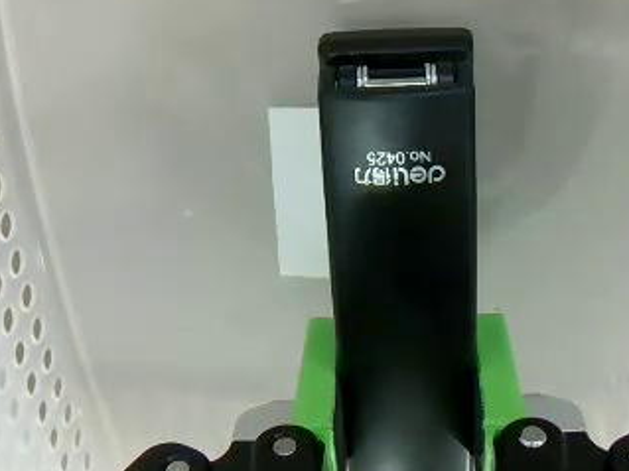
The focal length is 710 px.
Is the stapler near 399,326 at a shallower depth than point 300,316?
yes

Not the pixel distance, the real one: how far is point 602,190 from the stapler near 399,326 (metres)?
Around 0.081 m.

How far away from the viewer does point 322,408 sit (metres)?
I'd estimate 0.120 m.

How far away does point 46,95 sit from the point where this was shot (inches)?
Point 46,95 sits about 7.1 in away.

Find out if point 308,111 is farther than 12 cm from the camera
yes

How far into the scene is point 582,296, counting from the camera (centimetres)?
Looks like 19.1 cm.

